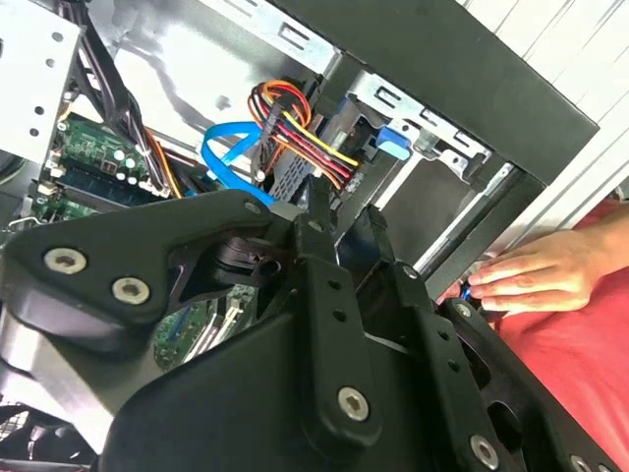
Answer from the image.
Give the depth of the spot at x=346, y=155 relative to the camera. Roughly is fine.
20 centimeters
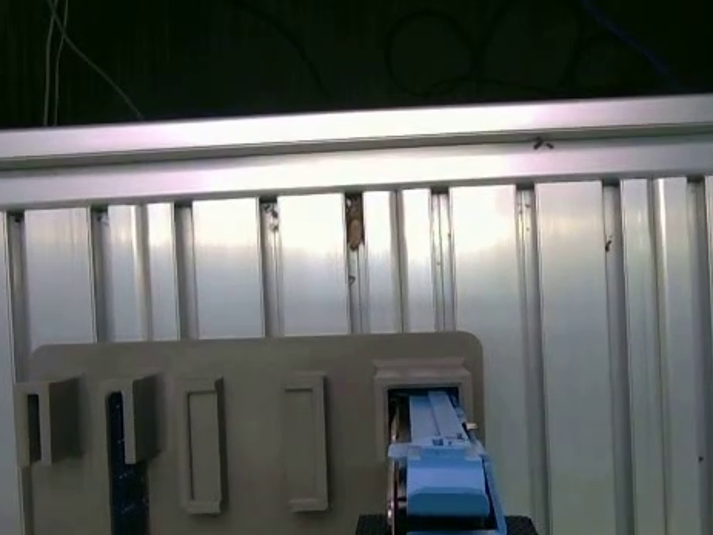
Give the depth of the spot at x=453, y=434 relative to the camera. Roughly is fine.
17 centimeters
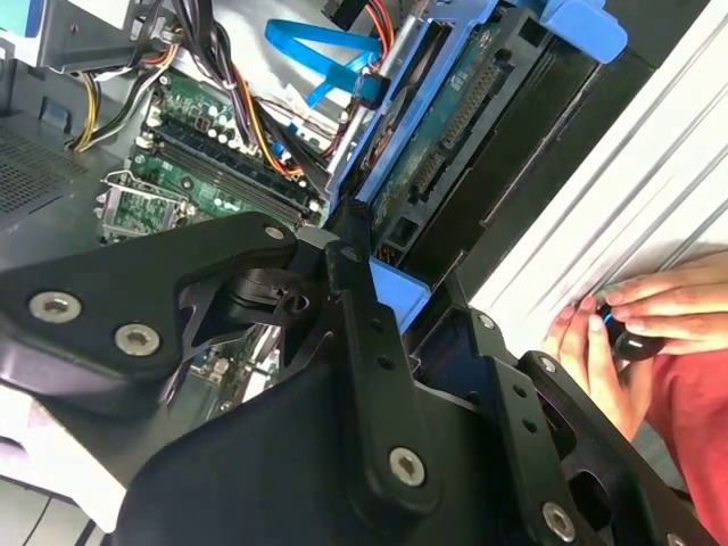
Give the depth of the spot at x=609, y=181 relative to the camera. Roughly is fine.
40 centimeters
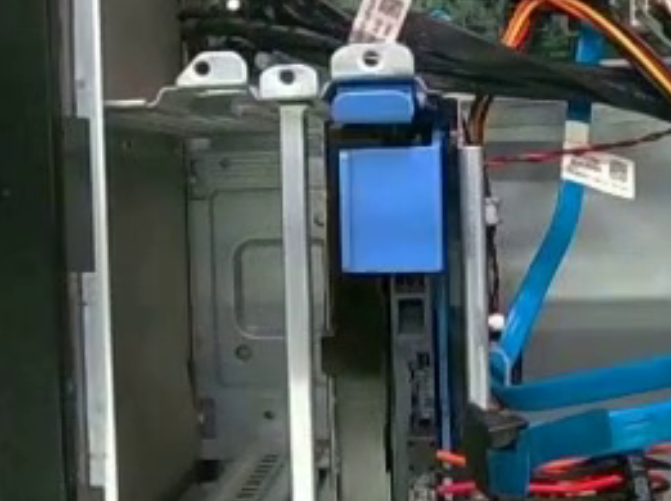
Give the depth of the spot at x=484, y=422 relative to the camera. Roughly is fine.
18 centimeters
